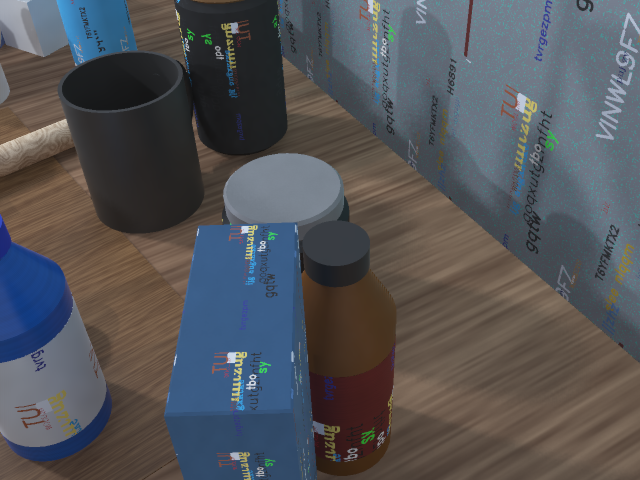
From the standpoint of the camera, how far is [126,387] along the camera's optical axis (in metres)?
0.45

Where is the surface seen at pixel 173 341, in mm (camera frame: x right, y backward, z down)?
(-96, -471, 67)

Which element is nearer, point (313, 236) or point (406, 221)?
point (313, 236)

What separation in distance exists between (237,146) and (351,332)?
1.066 ft

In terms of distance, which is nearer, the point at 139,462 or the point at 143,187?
the point at 139,462

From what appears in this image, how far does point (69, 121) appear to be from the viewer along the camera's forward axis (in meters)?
0.50

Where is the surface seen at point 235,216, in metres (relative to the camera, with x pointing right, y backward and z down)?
(-0.050, -0.421, -0.014)

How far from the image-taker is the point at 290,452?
22.5 centimetres

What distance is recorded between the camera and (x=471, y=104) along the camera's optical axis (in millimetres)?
665

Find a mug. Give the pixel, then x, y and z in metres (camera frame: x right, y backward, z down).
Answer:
[136,142], at (-0.128, -0.499, -0.068)

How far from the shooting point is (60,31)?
2.574 ft

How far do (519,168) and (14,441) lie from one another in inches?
17.96

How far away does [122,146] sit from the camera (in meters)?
0.50

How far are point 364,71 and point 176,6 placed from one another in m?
0.31

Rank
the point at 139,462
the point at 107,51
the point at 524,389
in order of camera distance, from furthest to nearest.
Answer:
the point at 107,51, the point at 524,389, the point at 139,462

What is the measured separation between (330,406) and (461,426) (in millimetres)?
103

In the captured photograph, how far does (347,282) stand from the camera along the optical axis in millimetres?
314

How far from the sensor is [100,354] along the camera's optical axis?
46.5cm
